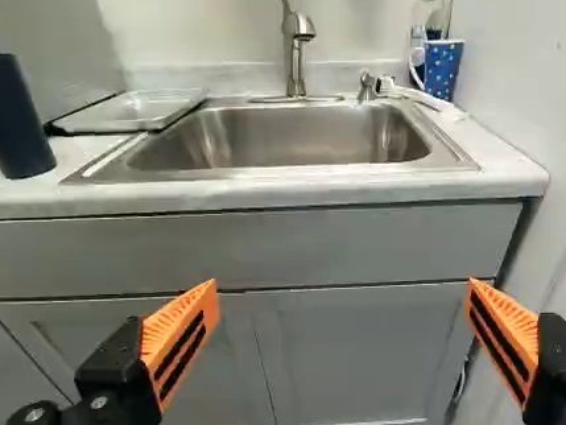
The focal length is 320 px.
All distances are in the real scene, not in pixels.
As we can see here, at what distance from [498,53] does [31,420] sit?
71.1 cm

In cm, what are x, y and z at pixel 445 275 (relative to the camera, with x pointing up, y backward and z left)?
(-10.4, -47.5, -26.7)

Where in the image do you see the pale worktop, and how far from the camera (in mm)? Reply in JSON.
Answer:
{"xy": [354, 196], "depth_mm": 426}

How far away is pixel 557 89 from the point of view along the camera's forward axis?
0.363 m

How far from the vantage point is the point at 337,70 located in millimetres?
852

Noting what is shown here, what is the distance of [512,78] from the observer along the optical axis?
46.6 centimetres

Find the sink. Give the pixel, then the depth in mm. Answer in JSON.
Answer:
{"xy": [289, 137], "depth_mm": 820}

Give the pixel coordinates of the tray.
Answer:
(127, 116)

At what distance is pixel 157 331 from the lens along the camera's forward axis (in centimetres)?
14.1

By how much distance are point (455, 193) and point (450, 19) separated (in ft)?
1.932

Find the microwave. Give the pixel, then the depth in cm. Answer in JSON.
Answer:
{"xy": [41, 9], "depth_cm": 68.1}

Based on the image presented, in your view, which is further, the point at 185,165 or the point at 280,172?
the point at 185,165

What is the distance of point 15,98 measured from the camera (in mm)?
479

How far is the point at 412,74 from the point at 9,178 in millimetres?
814

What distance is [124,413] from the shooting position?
0.110m

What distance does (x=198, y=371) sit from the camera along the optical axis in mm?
629

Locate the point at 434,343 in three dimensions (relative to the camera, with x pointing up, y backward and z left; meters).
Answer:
(-0.257, -0.562, -0.294)

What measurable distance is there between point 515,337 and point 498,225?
384 millimetres

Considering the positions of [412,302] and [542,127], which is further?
[412,302]

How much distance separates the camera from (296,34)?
0.586 metres

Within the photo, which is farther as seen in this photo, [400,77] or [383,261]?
[400,77]
